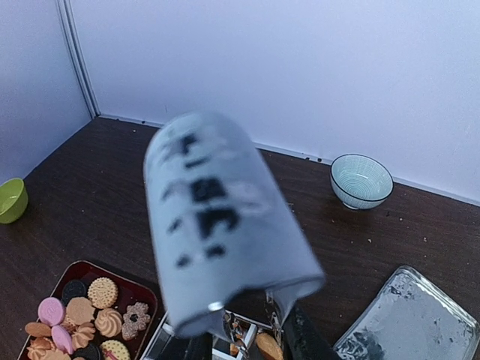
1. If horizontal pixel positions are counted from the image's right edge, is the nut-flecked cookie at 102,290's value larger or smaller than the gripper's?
larger
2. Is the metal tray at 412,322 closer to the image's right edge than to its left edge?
yes
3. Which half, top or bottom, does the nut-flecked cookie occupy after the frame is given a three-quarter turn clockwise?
bottom
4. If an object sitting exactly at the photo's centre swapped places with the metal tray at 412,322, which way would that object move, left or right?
right
